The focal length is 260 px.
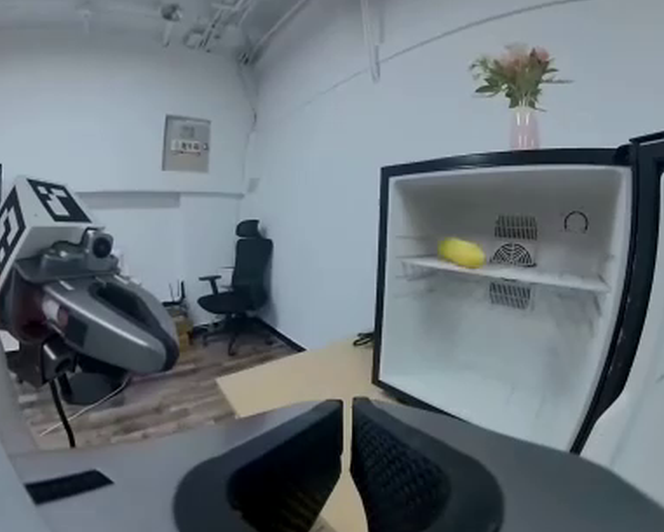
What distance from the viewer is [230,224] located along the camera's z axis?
2739 mm

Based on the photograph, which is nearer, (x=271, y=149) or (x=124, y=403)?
(x=124, y=403)

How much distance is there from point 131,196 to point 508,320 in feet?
9.33

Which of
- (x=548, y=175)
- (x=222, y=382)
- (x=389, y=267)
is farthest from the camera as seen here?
(x=222, y=382)

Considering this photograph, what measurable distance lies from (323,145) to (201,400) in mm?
1929

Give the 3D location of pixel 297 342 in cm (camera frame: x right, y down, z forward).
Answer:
(-31.2, 67.8, 227.5)

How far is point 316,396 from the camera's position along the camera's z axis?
1.792 ft

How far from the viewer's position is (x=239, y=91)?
253.4cm

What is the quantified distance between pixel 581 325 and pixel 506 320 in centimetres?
15.7

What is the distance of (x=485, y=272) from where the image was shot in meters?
0.39

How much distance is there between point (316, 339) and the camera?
2043 mm

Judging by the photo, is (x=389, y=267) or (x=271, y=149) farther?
(x=271, y=149)

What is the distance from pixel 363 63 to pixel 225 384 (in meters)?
1.86

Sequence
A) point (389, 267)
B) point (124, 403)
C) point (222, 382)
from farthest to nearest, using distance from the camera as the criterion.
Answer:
point (124, 403)
point (222, 382)
point (389, 267)

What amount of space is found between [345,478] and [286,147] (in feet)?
7.57

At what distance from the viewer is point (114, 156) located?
6.292 ft

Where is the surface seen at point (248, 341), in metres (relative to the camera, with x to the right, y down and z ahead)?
(-0.818, 0.727, 2.466)

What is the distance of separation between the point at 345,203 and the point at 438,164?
50.99 inches

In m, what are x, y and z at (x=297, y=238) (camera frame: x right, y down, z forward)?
(-0.284, -0.226, 2.127)

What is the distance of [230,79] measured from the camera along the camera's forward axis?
8.024ft

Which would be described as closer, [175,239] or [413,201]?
[413,201]

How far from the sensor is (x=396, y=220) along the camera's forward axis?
48.9 cm

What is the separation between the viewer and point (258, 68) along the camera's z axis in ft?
8.32
